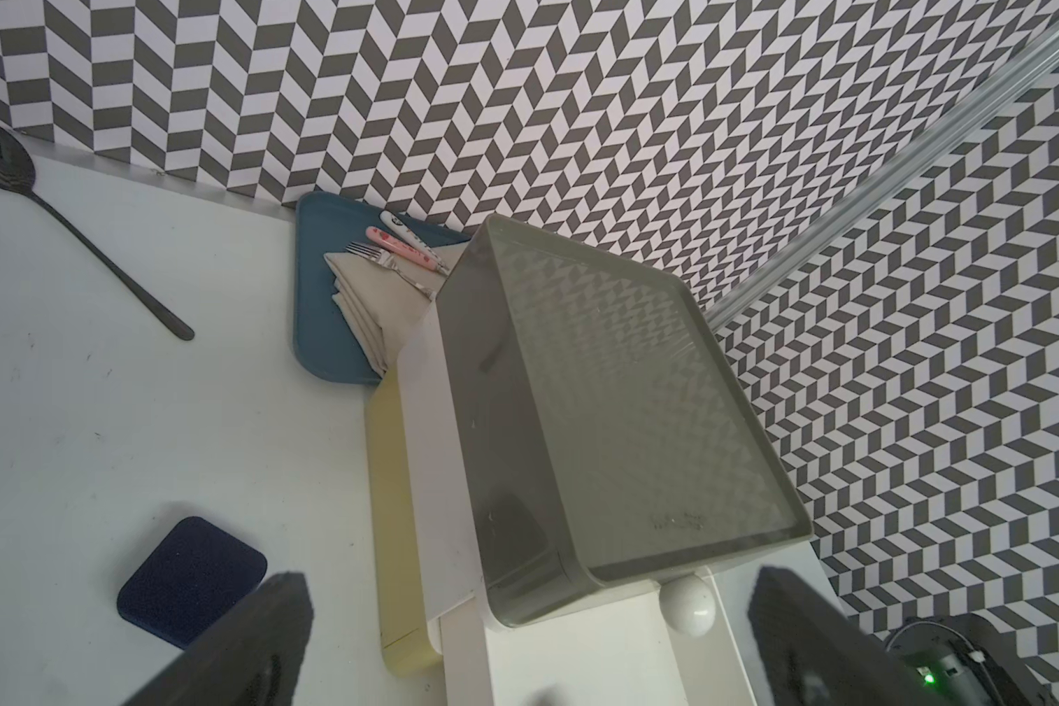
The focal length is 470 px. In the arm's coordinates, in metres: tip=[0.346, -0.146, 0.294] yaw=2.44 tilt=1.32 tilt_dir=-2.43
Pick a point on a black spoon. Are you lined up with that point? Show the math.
Black spoon: pixel (65, 222)
Where the gripper would land, going straight down: below the image
Offset right in the image ≈ -0.226 m
Offset up in the image ≈ 0.258 m
Image right, in the arm's axes = (cos(yaw), sin(yaw)) = (cos(2.44), sin(2.44)) = (-0.764, 0.645)
Image up, in the arm's axes = (-sin(yaw), cos(yaw)) = (-0.645, -0.764)
Move = offset right × image right + offset up × image up = -0.226 × (-0.764, 0.645) + 0.258 × (-0.645, -0.764) = (0.006, -0.343) m
New position = tip + move = (0.346, -0.146) + (0.006, -0.343) = (0.352, -0.489) m
Length of the move = √(0.006² + (-0.343)²) = 0.343 m
Lined up (within 0.02 m)? 0.343 ≥ 0.02, so no
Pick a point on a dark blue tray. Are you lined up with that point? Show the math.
Dark blue tray: pixel (328, 318)
Where the gripper would land, going straight down: below the image
Offset right in the image ≈ -0.033 m
Offset up in the image ≈ 0.271 m
Image right, in the arm's axes = (cos(yaw), sin(yaw)) = (cos(2.44), sin(2.44)) = (-0.764, 0.645)
Image up, in the arm's axes = (-sin(yaw), cos(yaw)) = (-0.645, -0.764)
Move = offset right × image right + offset up × image up = -0.033 × (-0.764, 0.645) + 0.271 × (-0.645, -0.764) = (-0.150, -0.228) m
New position = tip + move = (0.346, -0.146) + (-0.150, -0.228) = (0.196, -0.374) m
Length of the move = √((-0.150)² + (-0.228)²) = 0.273 m
Lined up (within 0.02 m)? 0.273 ≥ 0.02, so no
